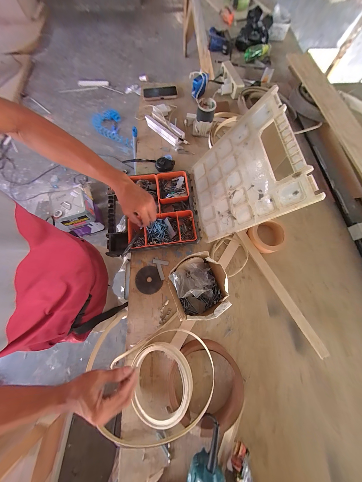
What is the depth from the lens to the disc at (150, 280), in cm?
50.6
